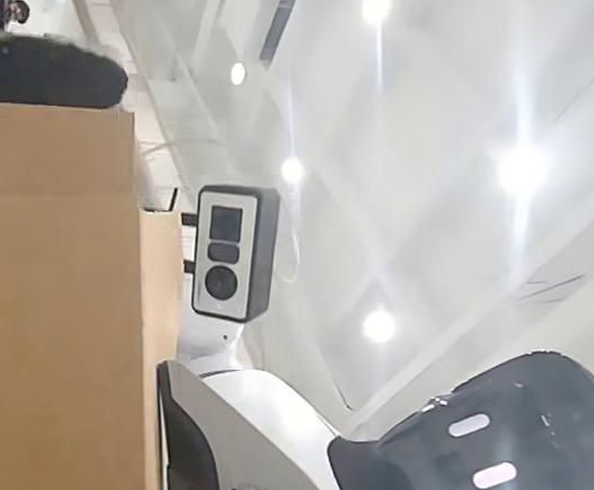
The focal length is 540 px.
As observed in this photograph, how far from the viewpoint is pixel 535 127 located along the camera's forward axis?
4.649 meters

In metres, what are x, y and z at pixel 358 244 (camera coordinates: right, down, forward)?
(0.588, 0.008, 5.527)

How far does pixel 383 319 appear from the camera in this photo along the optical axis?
528.7 cm

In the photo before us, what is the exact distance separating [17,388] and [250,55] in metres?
6.593

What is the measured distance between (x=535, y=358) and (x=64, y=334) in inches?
21.46

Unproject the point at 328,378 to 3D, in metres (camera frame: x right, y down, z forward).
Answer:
(0.347, 1.391, 5.655)

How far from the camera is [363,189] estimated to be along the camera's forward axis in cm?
550.9

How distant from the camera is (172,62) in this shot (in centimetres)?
713.8

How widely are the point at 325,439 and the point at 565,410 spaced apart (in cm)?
21.4

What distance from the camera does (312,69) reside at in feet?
18.955

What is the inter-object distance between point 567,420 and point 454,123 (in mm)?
4746

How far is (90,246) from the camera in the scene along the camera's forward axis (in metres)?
0.083

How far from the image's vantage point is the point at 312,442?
477mm

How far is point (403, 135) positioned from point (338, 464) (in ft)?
16.359

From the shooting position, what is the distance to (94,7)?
285.51 inches

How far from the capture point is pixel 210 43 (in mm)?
6578

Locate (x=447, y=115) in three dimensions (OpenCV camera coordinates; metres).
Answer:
(1.224, -1.046, 5.021)
